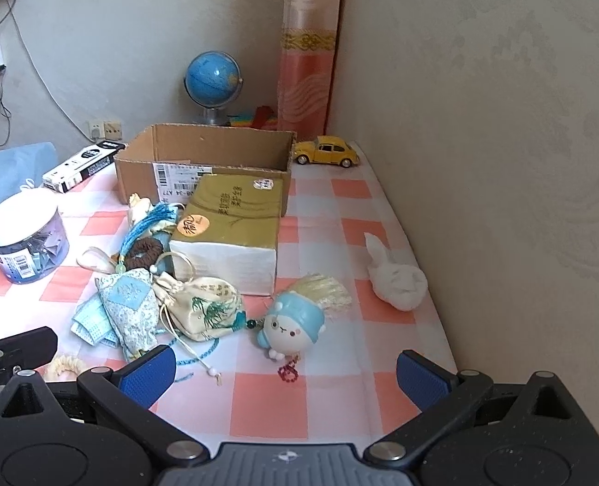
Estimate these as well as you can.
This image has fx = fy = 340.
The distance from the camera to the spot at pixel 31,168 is 75.0 cm.
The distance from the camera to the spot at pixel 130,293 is 25.5 cm.
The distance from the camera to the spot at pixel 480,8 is 24.7 cm.
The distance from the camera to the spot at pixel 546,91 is 18.7 cm.
